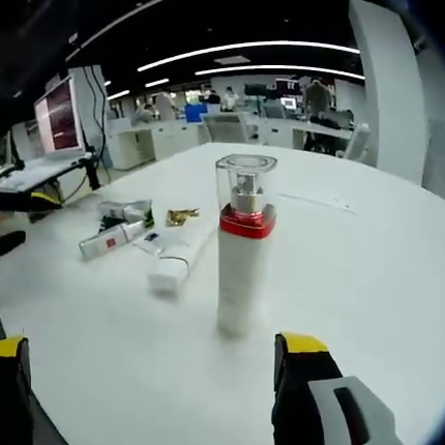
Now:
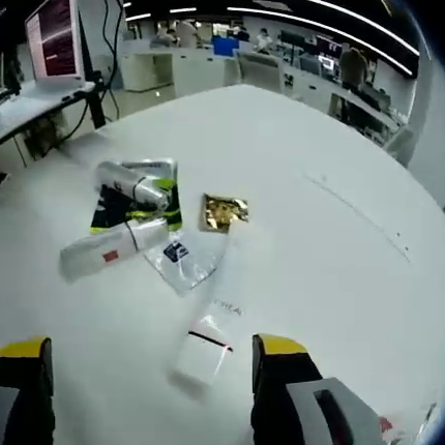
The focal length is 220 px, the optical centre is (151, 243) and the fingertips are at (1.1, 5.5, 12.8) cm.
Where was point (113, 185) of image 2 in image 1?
[110, 214]
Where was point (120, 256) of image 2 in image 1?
[117, 243]
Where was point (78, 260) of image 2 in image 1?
[90, 244]
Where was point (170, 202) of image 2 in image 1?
[146, 217]
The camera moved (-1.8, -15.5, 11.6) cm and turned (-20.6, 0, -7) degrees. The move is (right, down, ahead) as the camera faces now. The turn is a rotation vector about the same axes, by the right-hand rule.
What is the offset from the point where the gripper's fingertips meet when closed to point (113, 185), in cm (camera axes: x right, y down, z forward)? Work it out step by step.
Same point in image 1: (110, 214)
Lens distortion: small
With the camera's turn undone = (110, 214) rotated by (20.6, 0, 7) degrees = (114, 120)
Disparity in y = 120 − 185 = -65 px
Pixels from centre = 120 − 243 = -123 px
Depth = (focal length × move down − pixels from centre × move ahead) / disparity = (220 × (-15.5) − (-123) × 11.6) / (-65) = (-3410 − (-1426.8)) / (-65) = -1983.2 / (-65) = 30.5 cm
Right of the camera ≈ -5.5 cm
Down from the camera ≈ -8.3 cm
Offset = (right, down, depth) − fingertips = (-5.5, -8.3, 30.5) − (1.1, 5.5, 12.8) = (-6.6, -13.8, 17.7) cm
Is that point where the fingertips would close? no
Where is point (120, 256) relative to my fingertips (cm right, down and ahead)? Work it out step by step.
Same point in image 1: (117, 243)
Lens distortion: small
With the camera's turn undone = (117, 243) rotated by (20.6, 0, 7) degrees = (120, 156)
Disparity in y = 156 − 256 = -100 px
Pixels from centre = 156 − 243 = -87 px
Depth = (focal length × move down − pixels from centre × move ahead) / disparity = (220 × (-15.5) − (-87) × 11.6) / (-100) = (-3410 − (-1009.2)) / (-100) = -2400.8 / (-100) = 24.0 cm
Right of the camera = (x − centre x) × depth / focal length = (120 − 151) × 24.0 / 220 = -3.4 cm
Down from the camera = (y − centre y) × depth / focal length = (256 − 243) × 24.0 / 220 = 1.4 cm
Offset = (right, down, depth) − fingertips = (-3.4, 1.4, 24.0) − (1.1, 5.5, 12.8) = (-4.5, -4.1, 11.2) cm
Is that point where the fingertips would close? no
